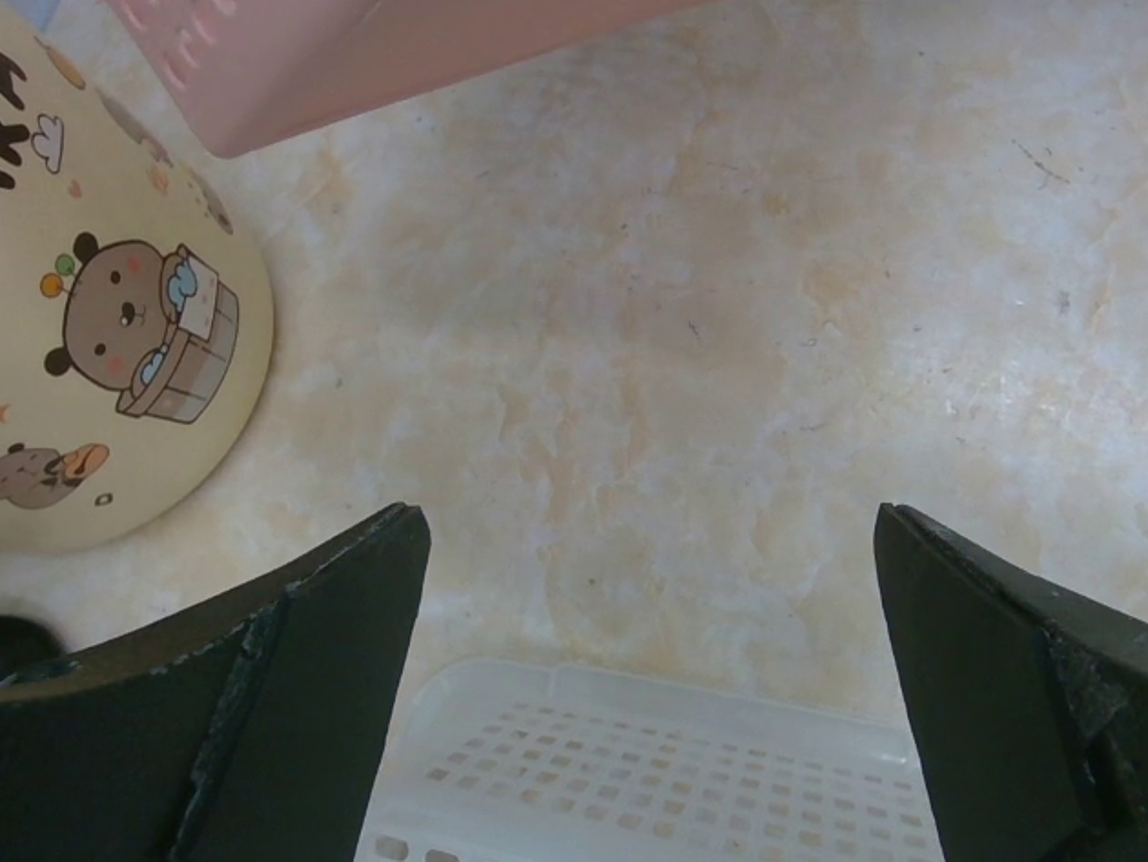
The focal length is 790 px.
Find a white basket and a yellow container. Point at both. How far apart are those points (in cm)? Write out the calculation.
White basket: pixel (567, 762), depth ~ 26.3 cm
Yellow container: pixel (68, 310), depth ~ 27.5 cm
Gap in the image plane ~ 23.5 cm
Depth gap = 27.5 - 26.3 = 1.2 cm
Total distance = sqrt(gap in the image plane**2 + depth gap**2) = sqrt(23.5**2 + 1.2**2) = 23.5 cm
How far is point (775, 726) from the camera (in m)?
0.307
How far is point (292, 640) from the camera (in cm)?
9.5
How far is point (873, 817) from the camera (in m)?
0.249
